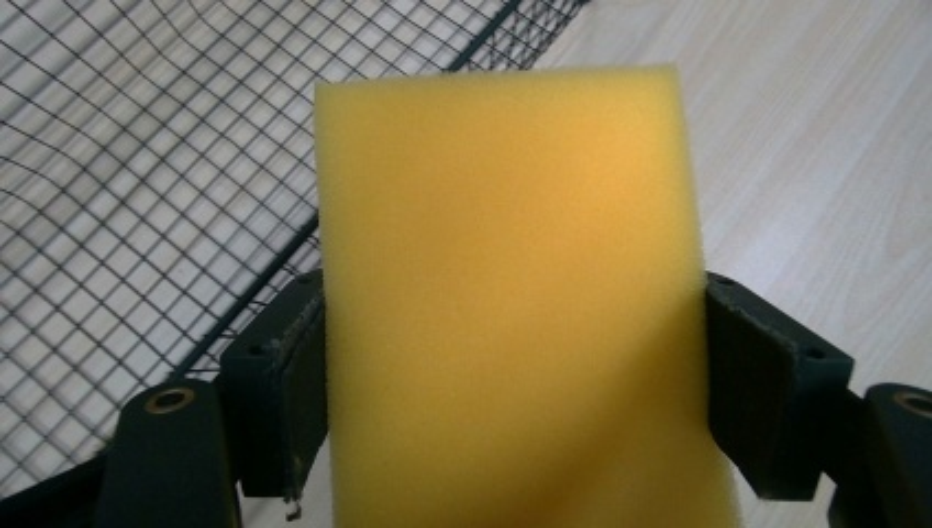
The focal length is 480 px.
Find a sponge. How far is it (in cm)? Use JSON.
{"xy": [513, 309], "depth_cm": 8.0}
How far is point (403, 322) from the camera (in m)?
0.080
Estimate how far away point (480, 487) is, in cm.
7.9
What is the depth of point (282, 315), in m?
0.075
